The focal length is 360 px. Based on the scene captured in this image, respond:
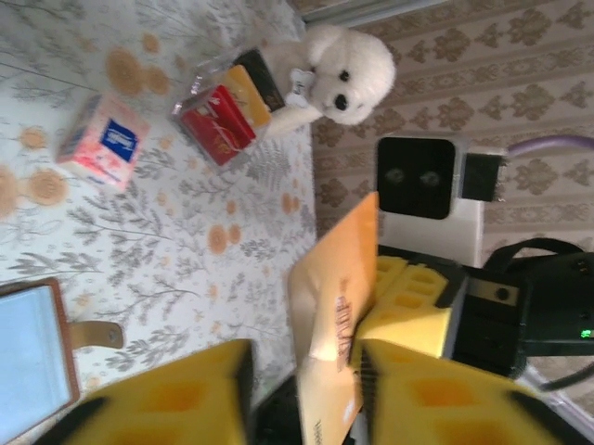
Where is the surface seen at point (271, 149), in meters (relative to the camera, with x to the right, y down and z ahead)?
(-0.050, -0.127, 0.625)

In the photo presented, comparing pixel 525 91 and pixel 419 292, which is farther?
pixel 525 91

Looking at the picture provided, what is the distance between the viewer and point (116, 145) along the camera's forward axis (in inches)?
12.24

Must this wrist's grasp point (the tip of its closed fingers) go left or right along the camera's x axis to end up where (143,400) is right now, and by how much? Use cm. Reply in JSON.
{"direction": "left", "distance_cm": 3.1}

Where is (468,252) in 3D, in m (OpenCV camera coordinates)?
(0.088, 0.016, 0.189)

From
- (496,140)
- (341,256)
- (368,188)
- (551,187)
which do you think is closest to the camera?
(341,256)

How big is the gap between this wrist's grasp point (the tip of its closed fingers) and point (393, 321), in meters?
0.042

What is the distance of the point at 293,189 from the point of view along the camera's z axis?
70.3 cm

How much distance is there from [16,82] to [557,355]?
1.423 ft

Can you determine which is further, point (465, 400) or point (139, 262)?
point (139, 262)

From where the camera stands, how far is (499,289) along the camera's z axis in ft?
0.576

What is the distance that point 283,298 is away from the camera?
0.645 meters

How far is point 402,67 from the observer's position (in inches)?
30.38

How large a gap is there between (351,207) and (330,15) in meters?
0.433

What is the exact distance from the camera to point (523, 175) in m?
0.674

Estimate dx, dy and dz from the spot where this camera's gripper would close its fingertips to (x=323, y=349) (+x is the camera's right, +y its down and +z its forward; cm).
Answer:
(0.5, 0.1, 0.7)

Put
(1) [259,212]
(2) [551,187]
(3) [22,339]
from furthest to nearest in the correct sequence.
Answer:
(2) [551,187] → (1) [259,212] → (3) [22,339]

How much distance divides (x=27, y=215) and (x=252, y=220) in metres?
0.320

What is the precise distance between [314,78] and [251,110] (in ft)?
0.344

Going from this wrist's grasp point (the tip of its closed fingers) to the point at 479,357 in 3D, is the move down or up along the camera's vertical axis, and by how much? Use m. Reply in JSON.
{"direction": "down", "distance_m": 0.030}

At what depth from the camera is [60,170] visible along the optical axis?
29.4 centimetres

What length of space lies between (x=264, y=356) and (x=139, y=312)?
272mm

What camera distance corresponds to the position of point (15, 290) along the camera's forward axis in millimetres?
257

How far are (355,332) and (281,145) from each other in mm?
571

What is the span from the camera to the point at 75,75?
12.14 inches

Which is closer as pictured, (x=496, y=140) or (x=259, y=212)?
(x=259, y=212)

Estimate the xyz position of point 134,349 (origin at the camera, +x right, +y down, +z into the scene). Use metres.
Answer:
(-0.163, 0.124, 0.352)
